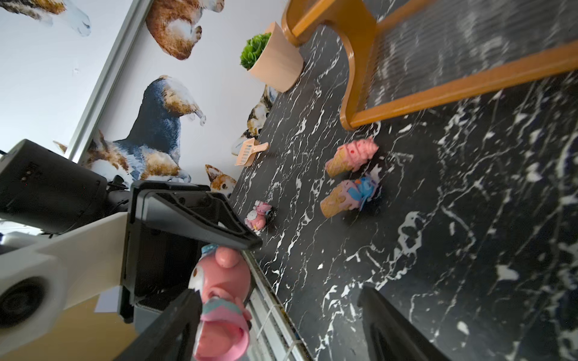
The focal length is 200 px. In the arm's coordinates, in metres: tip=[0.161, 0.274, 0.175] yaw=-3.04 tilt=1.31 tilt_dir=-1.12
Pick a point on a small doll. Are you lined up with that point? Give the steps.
Small doll: at (258, 215)
Where the gripper would land if it went straight down: (429, 326)
Error right in the picture ≈ -0.242 m
Error up in the picture ≈ 0.194 m
Picture right, in the arm's axes = (cos(yaw), sin(yaw)) = (cos(-3.04), sin(-3.04)) = (-0.995, -0.101)
Picture up, in the arm's axes = (-sin(yaw), cos(yaw)) = (0.101, -0.995)
Move = error right * picture right + error up * picture up = -0.242 * (-0.995, -0.101) + 0.194 * (0.101, -0.995) = (0.260, -0.169) m
Goal = tip + move = (0.161, 0.274) + (0.260, -0.169) = (0.421, 0.105) m
Distance to move = sqrt(0.260^2 + (-0.169)^2) = 0.310 m
Lined up (within 0.02 m)? 0.310 >= 0.02, so no
